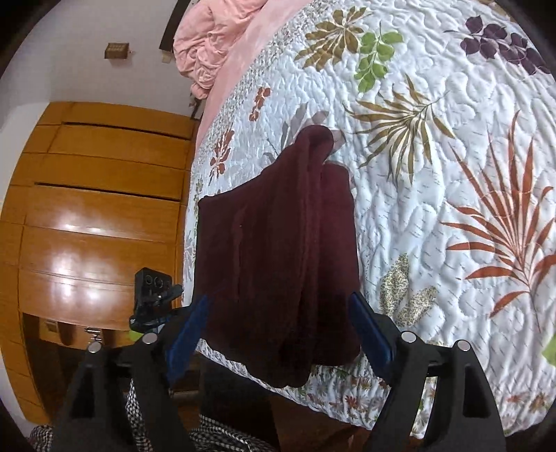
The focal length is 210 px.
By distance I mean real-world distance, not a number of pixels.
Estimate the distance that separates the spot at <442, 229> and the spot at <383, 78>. 14 centimeters
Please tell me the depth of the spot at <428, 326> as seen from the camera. 10 centimeters
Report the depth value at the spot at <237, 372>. 30 centimeters
